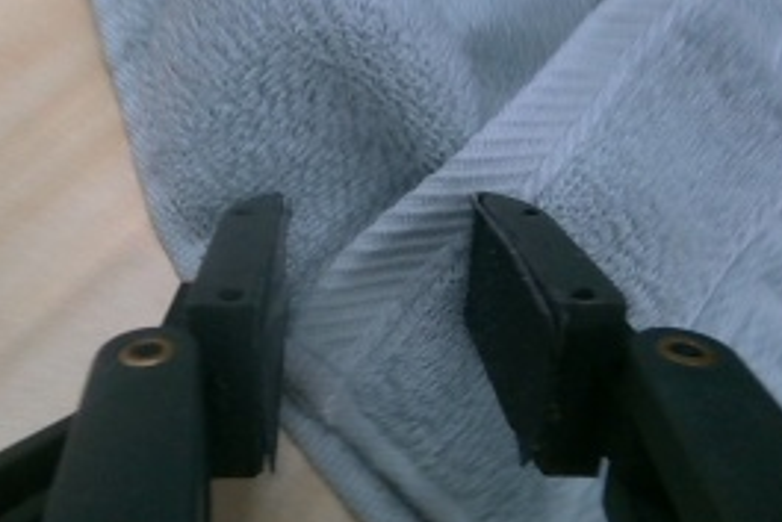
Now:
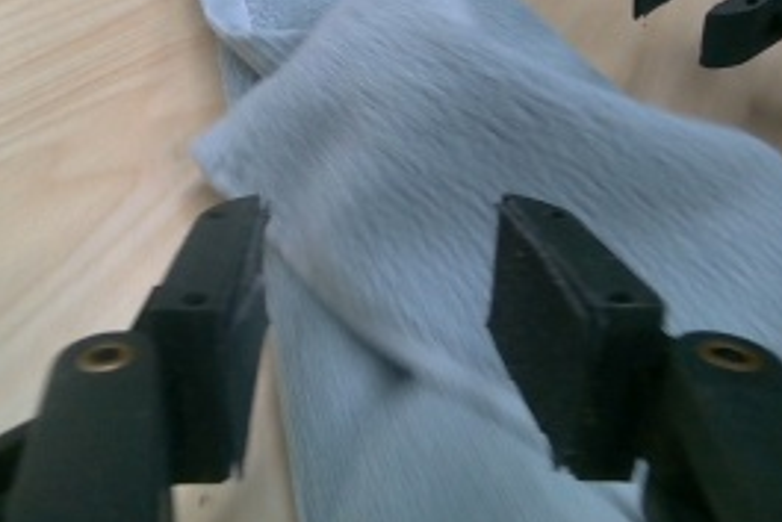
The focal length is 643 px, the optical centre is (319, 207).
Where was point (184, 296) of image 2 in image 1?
on the gripper
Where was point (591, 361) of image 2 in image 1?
on the gripper
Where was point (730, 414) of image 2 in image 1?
on the gripper
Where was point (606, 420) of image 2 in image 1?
on the gripper
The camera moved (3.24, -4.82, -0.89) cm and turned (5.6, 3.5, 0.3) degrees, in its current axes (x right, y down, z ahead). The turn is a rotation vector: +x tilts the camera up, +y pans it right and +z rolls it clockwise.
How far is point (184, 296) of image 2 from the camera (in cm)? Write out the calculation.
In image 1: it moves with the camera, so can't triangulate
Estimated depth ≈ 7.5 cm
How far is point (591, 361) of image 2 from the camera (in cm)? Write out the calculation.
In image 1: it moves with the camera, so can't triangulate
Estimated depth ≈ 7.1 cm
